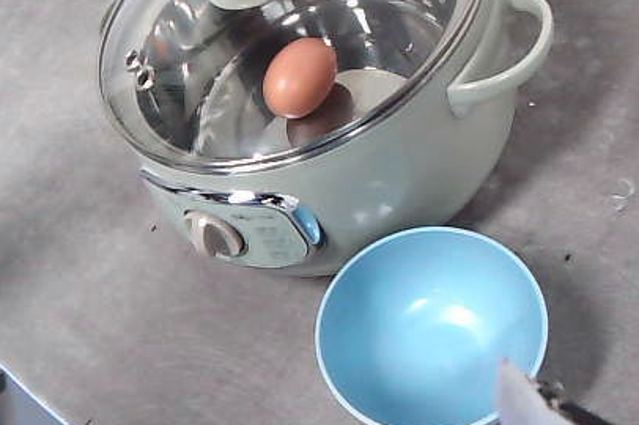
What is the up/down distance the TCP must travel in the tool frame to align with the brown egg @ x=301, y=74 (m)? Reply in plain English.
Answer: You need 0.015 m up.
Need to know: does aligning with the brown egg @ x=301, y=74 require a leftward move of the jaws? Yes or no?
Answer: no
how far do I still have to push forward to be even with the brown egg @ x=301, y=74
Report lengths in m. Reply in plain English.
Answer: Close to 0.350 m.
